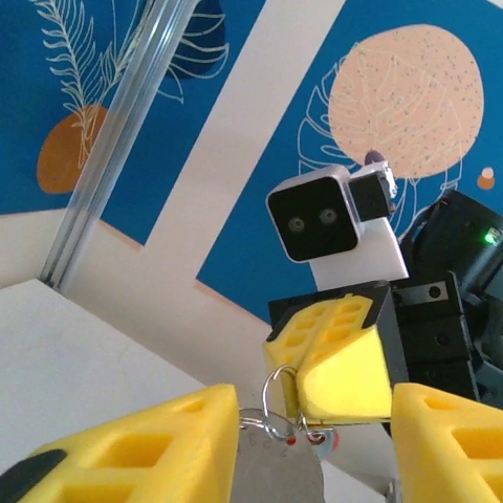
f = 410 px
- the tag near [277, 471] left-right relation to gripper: Left
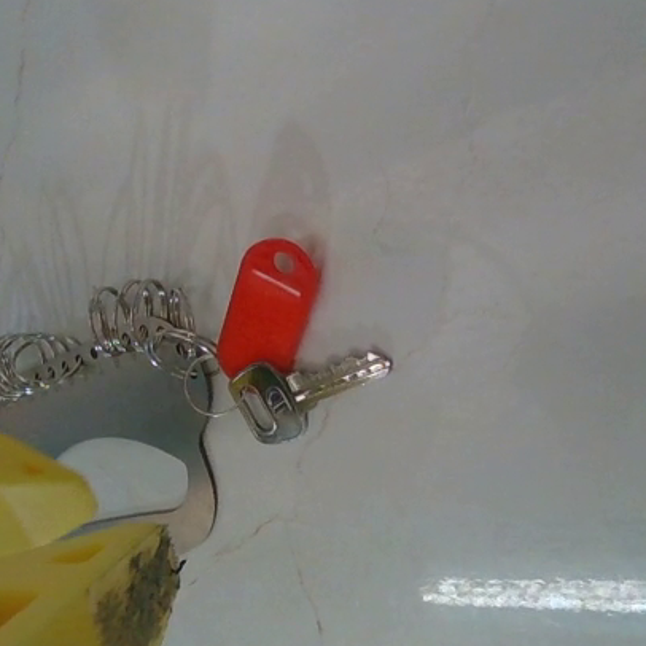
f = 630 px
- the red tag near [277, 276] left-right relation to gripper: Left
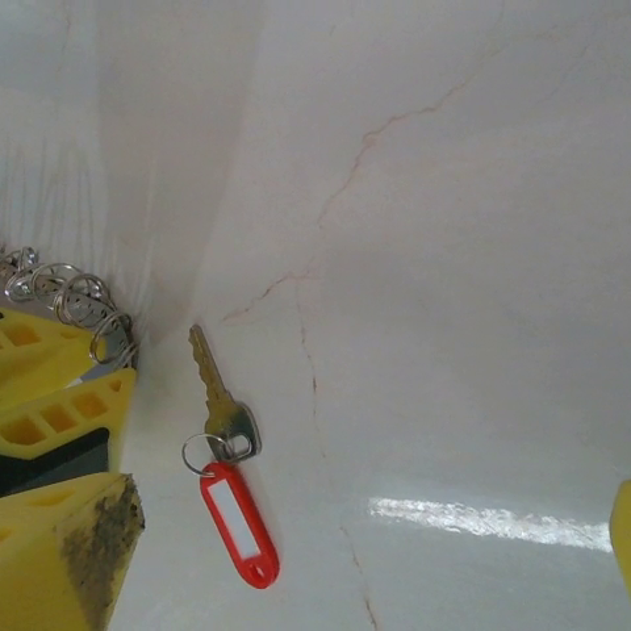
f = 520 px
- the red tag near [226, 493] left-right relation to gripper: Left
